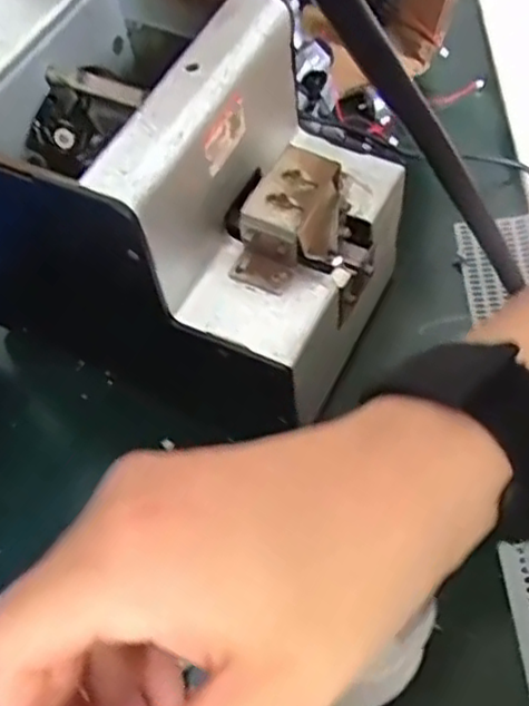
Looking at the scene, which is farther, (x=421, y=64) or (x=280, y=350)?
(x=421, y=64)

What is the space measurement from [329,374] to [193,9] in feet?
0.558

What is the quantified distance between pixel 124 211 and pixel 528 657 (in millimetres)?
239

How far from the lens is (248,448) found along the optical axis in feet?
0.613

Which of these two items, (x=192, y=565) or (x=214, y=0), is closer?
(x=192, y=565)

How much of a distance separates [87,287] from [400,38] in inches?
12.11

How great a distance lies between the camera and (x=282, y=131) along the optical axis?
0.363 m

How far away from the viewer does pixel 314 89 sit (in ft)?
1.557

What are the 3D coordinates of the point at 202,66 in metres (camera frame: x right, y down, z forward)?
(-0.023, -0.108, 0.296)

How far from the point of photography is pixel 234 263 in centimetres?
32.6

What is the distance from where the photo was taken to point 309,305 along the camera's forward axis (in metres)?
0.312

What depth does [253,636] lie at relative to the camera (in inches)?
5.76

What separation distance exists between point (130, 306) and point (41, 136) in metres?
0.096

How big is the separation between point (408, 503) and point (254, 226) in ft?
0.579

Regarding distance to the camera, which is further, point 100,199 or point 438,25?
point 438,25

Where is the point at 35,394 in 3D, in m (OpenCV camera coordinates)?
(-0.118, 0.023, 0.397)

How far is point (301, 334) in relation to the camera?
305 millimetres

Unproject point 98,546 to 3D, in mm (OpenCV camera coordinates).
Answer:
(-32, 37, 144)

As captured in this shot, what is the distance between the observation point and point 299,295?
31.5 cm

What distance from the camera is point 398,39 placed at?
20.33 inches

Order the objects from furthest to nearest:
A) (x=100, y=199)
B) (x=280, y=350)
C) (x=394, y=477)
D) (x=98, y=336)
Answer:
1. (x=98, y=336)
2. (x=280, y=350)
3. (x=100, y=199)
4. (x=394, y=477)

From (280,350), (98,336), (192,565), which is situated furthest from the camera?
(98,336)
